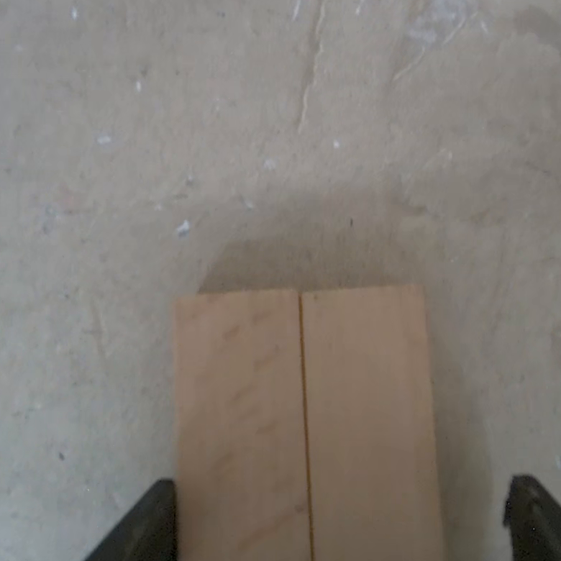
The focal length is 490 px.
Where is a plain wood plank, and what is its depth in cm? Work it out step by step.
Pixel: (370, 418)
Endpoints: (310, 481), (436, 474)
Size in pixels = sqrt((436 - 310)**2 + (481 - 474)**2) = 126 px
Actual size ~ 2.4 cm
Depth = focal length * actual size / size in pixels = 490 * 2.4 / 126 = 9.3 cm
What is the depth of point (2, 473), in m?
0.101
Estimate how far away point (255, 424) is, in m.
0.091
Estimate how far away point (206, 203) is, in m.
0.112
